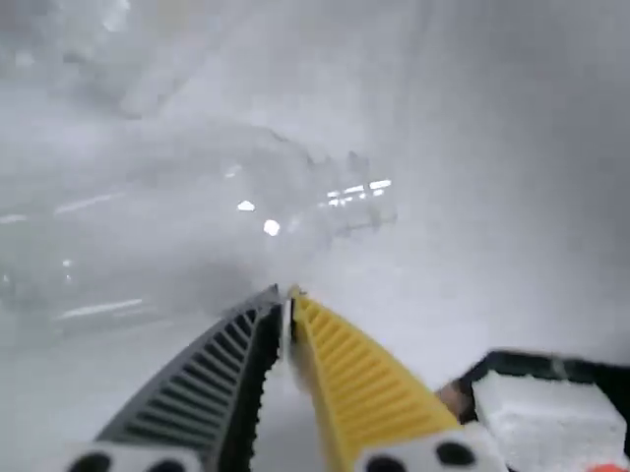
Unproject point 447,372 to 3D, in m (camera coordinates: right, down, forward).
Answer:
(0.054, 0.055, 0.183)

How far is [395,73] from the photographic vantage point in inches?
4.81

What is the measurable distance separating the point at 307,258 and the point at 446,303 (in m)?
0.056

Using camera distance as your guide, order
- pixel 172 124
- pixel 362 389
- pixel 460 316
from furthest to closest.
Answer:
1. pixel 460 316
2. pixel 172 124
3. pixel 362 389

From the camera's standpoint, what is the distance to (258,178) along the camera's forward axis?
136 millimetres

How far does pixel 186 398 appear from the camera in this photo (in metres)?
0.090

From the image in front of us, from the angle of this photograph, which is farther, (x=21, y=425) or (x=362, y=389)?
(x=21, y=425)

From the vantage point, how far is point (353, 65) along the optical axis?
120 mm

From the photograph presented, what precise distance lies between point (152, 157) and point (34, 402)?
0.373ft

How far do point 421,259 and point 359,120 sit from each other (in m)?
0.055

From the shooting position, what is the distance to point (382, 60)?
0.120m

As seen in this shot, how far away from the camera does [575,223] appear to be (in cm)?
15.4

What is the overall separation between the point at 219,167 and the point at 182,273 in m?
0.040

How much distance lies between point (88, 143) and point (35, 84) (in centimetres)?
1.9

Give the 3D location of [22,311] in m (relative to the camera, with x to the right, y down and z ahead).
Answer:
(-0.099, 0.025, 0.150)

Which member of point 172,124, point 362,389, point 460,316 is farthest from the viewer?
point 460,316

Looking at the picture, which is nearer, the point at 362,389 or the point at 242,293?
the point at 362,389

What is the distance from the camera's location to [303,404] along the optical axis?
18.1 centimetres

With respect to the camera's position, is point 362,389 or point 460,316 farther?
point 460,316

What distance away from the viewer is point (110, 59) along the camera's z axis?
11.5cm

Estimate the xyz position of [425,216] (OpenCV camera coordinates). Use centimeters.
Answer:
(3.6, -0.7, 14.6)

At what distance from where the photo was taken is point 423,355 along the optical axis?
0.177 m

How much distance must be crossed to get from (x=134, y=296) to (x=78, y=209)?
0.034 meters
